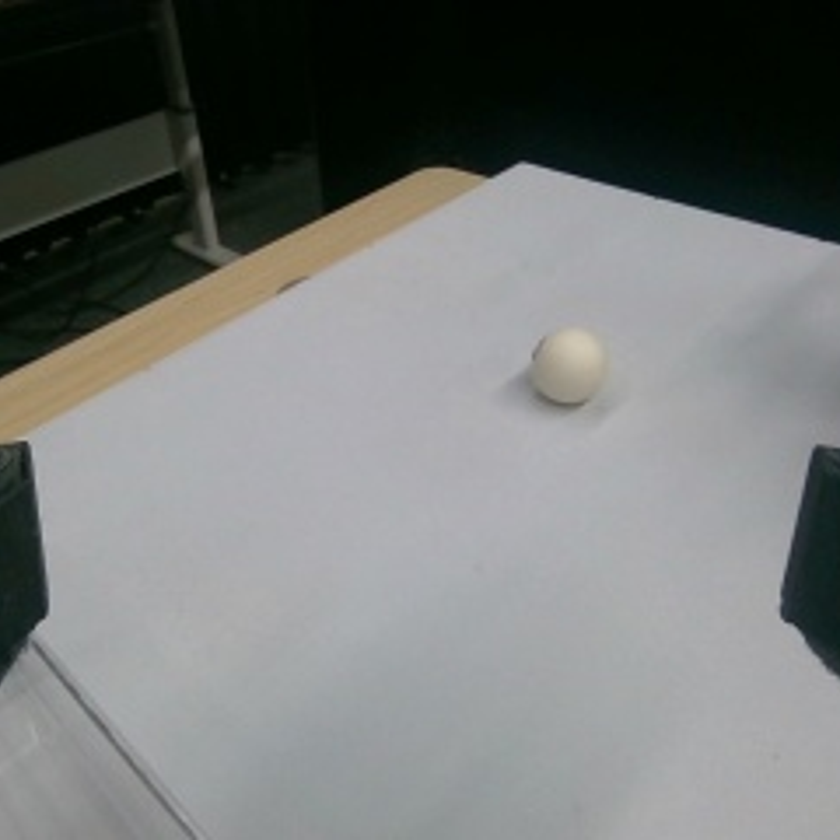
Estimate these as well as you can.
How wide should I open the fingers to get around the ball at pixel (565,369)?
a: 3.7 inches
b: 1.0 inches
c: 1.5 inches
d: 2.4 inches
c

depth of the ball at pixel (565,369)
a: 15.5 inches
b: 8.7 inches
a

